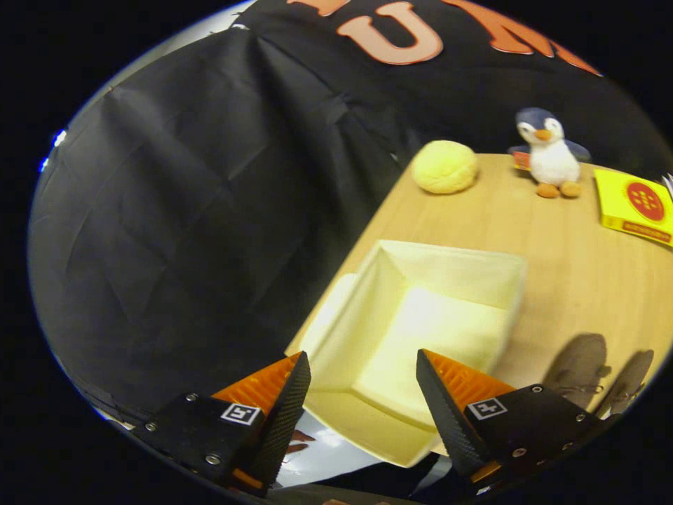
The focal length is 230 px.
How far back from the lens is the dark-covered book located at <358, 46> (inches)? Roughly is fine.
no dark-covered book visible

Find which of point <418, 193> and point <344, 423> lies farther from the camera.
point <418, 193>

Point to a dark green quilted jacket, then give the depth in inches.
not in this picture

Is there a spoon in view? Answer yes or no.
no

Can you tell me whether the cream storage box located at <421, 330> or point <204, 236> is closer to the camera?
cream storage box located at <421, 330>

